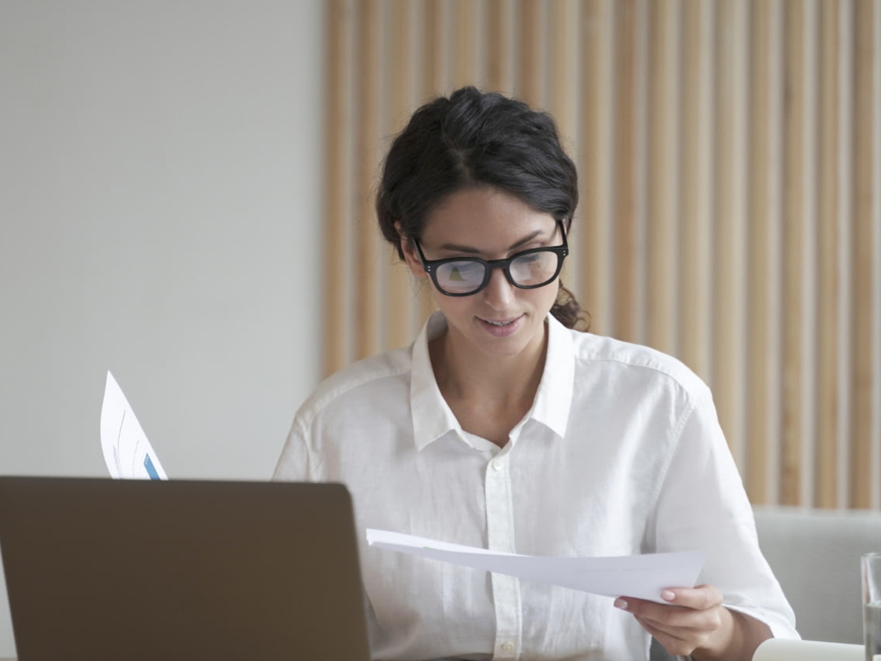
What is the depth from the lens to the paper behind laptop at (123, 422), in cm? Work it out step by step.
Edge pixels: (108, 371), (164, 479)
Real size across the view ≈ 10.8 cm
Size in the image = √((164 - 108)² + (479 - 371)²) = 122 px
Focal length ≈ 2710 px
Distance = focal length × real size / size in the image = 2710 × 10.8 / 122 = 239.9 cm
